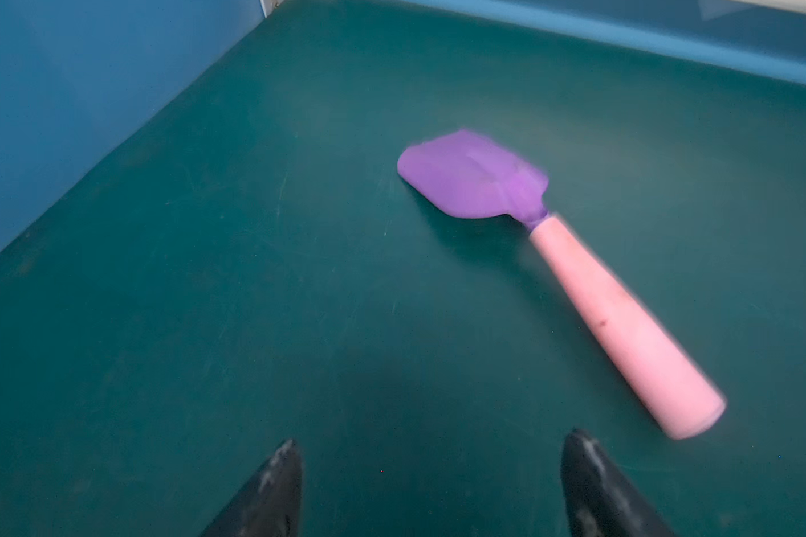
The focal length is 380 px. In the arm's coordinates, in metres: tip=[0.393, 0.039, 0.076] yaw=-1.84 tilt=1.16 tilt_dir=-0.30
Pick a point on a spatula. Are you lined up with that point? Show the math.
Spatula: pixel (560, 262)
Spot straight below the gripper: (415, 486)
Error right in the picture ≈ 0.062 m
Error up in the picture ≈ 0.076 m
Picture right, in the arm's axes = (cos(yaw), sin(yaw)) = (cos(-1.84), sin(-1.84)) = (-0.266, -0.964)
Picture up, in the arm's axes = (-sin(yaw), cos(yaw)) = (0.964, -0.266)
Move = error right × picture right + error up × picture up = 0.062 × (-0.266, -0.964) + 0.076 × (0.964, -0.266) = (0.057, -0.080) m
Goal = tip + move = (0.393, 0.039) + (0.057, -0.080) = (0.450, -0.041) m
Distance to move = √(0.057² + (-0.080)²) = 0.098 m
Lined up (within 0.02 m)? 0.098 ≥ 0.02, so no
